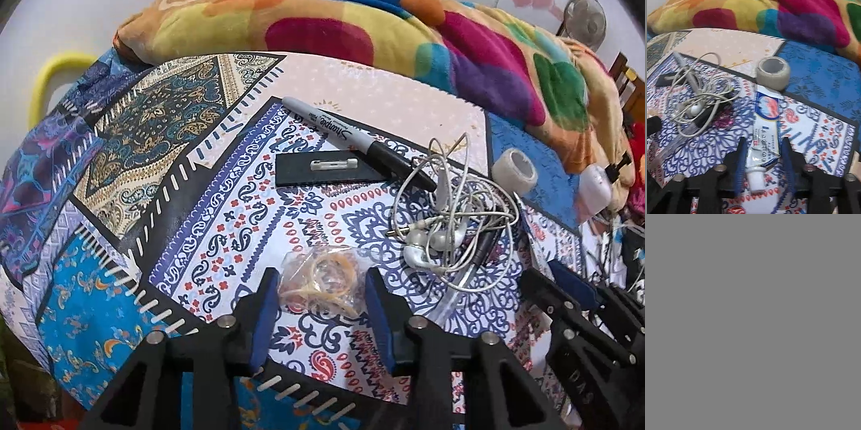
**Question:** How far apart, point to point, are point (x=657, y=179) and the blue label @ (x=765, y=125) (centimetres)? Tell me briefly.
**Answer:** approx 13.9 cm

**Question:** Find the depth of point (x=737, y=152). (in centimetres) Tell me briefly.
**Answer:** 9.8 cm.

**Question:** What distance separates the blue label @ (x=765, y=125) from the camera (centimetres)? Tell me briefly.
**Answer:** Depth: 12.8 cm.

